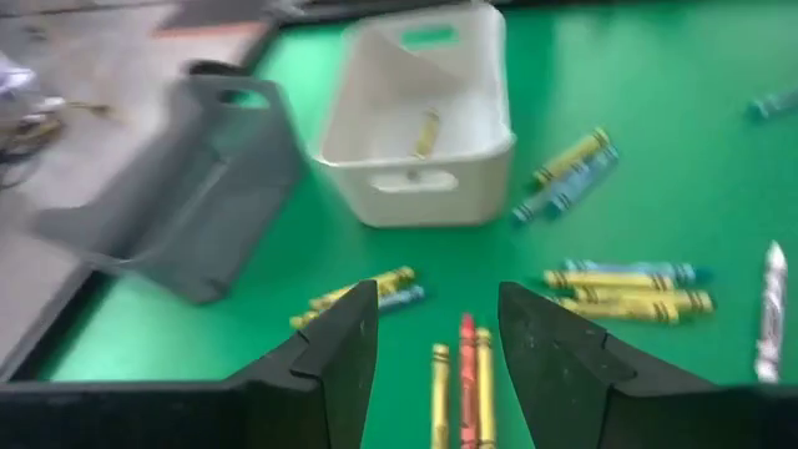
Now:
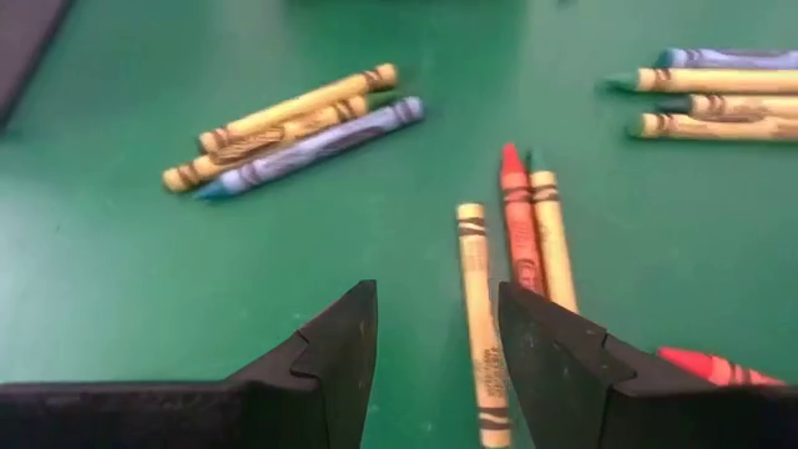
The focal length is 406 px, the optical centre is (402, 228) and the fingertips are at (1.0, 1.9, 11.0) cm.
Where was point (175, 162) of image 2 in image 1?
[295, 313]
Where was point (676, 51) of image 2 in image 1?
[567, 260]
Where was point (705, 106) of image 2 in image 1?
[583, 295]
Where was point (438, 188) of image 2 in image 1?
[426, 336]
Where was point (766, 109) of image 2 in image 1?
[620, 298]
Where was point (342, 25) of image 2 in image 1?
[389, 243]
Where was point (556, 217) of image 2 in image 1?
[488, 357]
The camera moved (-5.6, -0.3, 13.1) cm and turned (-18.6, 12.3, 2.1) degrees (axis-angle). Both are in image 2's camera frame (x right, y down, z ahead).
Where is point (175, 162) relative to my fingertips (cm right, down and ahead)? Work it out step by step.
In image 1: (295, 313)
Lens distortion: small, but the point shifts too little to triangulate reliably
Depth by eye ≈ 15.3 cm
Right of the camera = (x - centre x) * depth / focal length = (175 - 402) * 15.3 / 406 = -8.6 cm
Down from the camera = (y - centre y) * depth / focal length = (162 - 228) * 15.3 / 406 = -2.5 cm
From the fingertips = (right, down, depth) - fingertips = (-8.6, -2.5, 15.3) - (1.0, 1.9, 11.0) = (-9.6, -4.4, 4.3) cm
Between the fingers? no
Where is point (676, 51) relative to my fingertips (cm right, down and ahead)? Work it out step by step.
In image 1: (567, 260)
Lens distortion: small
Without the rotation = (567, 260) rotated by (18.6, -12.3, -2.1) degrees = (473, 123)
Shift in x = 473 - 676 = -203 px
Pixels from centre = 473 - 402 = 71 px
Depth = (focal length * move right - pixels from centre * move ahead) / shift = (406 * (-5.6) - 71 * 13.1) / (-203) = (-2273.6 - 930.1) / (-203) = -3203.7 / (-203) = 15.8 cm
Right of the camera ≈ 10.8 cm
Down from the camera ≈ -7.0 cm
From the fingertips = (right, down, depth) - fingertips = (10.8, -7.0, 15.8) - (1.0, 1.9, 11.0) = (9.8, -8.9, 4.8) cm
Between the fingers? no
